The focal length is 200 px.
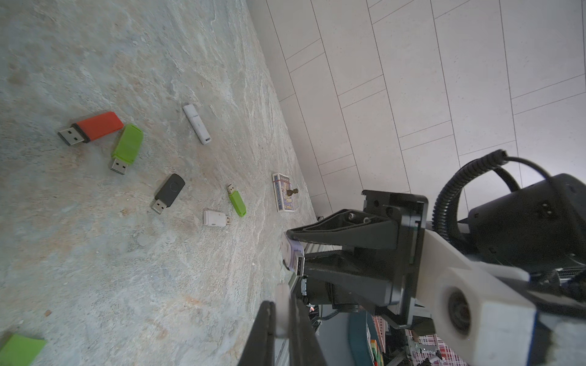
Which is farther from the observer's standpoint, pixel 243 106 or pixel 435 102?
pixel 435 102

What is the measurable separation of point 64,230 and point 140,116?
13.5cm

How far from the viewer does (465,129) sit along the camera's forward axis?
553mm

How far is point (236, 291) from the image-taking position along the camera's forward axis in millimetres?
305

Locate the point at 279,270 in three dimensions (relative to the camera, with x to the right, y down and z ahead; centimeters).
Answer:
(-1.1, 15.1, 42.1)

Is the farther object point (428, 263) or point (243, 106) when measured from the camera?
point (243, 106)

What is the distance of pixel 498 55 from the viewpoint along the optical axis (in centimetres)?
49.2

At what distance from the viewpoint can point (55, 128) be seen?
170 millimetres

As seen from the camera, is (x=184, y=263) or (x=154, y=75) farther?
(x=154, y=75)

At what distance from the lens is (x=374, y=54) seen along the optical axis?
0.567 meters

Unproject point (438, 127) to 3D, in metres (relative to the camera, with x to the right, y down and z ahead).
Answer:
(0.430, -0.167, 0.571)

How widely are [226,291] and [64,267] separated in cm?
17.7

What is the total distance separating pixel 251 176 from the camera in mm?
413

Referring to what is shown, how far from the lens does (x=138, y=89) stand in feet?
0.794

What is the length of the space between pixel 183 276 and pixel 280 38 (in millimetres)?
666

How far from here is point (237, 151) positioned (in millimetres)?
389

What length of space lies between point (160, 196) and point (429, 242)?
263 millimetres
